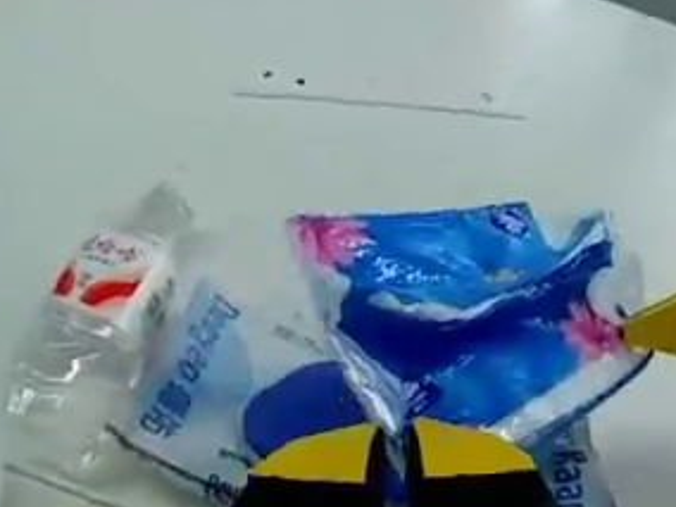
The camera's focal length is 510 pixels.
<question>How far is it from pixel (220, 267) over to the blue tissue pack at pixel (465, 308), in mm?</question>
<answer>Somewhere around 174mm.</answer>
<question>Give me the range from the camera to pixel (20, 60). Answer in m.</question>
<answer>About 0.42m.</answer>
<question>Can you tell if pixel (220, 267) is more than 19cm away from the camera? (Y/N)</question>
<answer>Y</answer>
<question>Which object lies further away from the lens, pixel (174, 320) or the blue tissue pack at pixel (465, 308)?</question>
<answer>Probably pixel (174, 320).</answer>
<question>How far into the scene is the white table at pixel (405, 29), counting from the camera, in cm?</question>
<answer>The camera is 59cm from the white table at pixel (405, 29).</answer>
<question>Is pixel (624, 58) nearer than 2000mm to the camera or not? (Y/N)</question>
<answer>Y</answer>
